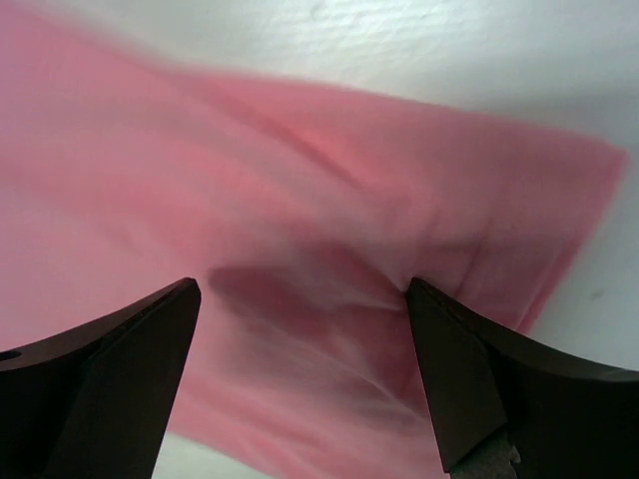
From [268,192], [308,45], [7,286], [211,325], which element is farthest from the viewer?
[7,286]

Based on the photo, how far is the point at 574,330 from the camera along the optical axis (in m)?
0.137

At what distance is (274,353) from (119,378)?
0.313ft

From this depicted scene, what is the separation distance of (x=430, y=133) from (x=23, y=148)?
17.6 centimetres

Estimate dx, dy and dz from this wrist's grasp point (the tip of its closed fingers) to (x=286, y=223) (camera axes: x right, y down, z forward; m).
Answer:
(-0.007, -0.025, 0.003)

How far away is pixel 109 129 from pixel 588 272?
0.612ft

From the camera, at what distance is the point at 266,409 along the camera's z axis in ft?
0.640

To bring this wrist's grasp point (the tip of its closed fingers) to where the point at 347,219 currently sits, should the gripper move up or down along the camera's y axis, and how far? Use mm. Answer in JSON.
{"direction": "up", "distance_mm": 26}

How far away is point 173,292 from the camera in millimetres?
126

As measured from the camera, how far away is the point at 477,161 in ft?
0.410

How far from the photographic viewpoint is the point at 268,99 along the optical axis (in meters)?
0.136

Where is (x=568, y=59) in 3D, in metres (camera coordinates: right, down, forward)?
(0.070, -0.052, 0.108)

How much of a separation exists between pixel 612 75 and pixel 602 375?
0.090 m

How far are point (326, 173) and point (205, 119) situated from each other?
50mm

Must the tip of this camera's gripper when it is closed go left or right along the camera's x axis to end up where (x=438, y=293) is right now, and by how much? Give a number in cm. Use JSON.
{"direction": "right", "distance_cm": 4.5}

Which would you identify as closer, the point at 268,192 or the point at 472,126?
the point at 472,126

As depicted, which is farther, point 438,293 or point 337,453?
point 337,453

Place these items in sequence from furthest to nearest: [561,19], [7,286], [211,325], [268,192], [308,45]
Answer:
[7,286], [211,325], [268,192], [308,45], [561,19]

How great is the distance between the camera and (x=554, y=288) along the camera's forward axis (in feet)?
0.439

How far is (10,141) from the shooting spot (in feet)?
0.572

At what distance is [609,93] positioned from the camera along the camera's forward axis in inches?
4.29

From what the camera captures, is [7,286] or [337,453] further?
[7,286]

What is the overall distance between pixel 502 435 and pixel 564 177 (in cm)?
8.4

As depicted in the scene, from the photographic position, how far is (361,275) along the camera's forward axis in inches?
5.95

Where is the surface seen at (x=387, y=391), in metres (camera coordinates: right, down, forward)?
(0.029, 0.063, 0.169)

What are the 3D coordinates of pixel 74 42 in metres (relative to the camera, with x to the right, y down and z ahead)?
(-0.094, -0.078, 0.147)

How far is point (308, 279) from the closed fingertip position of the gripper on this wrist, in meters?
0.011
